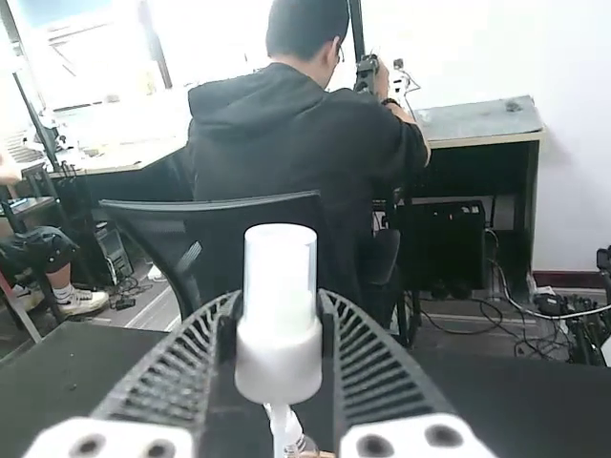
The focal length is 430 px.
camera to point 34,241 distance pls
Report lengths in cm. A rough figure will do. Looks like 193 centimetres.
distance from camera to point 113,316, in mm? Somewhere near 2083 millimetres.
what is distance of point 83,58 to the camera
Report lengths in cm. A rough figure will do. Maybe 249 centimetres.
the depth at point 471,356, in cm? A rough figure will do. About 51 centimetres.
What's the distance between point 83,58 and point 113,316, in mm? Somewhere around 1489 millimetres.
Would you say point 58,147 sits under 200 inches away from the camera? Yes.
